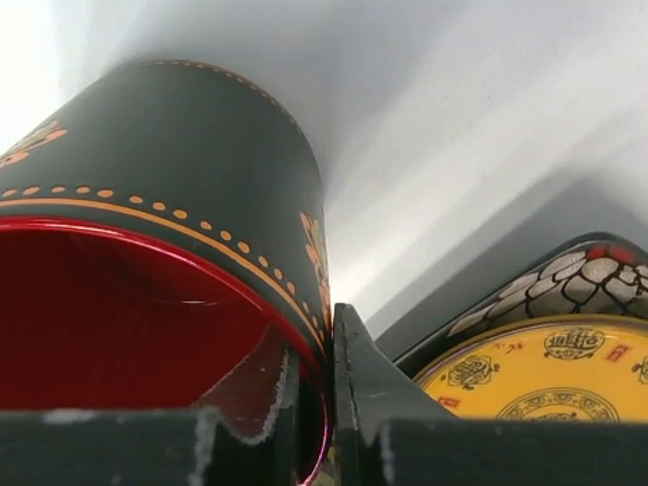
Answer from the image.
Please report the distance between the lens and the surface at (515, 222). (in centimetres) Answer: The image puts the surface at (515, 222) at a depth of 20.4 centimetres.
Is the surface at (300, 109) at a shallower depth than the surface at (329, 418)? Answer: nope
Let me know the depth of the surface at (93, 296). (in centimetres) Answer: Seen from the camera, the surface at (93, 296) lies at a depth of 18.6 centimetres.
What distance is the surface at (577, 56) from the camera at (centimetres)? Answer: The range from the camera to the surface at (577, 56) is 17.2 centimetres.
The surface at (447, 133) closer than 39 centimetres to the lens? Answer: yep
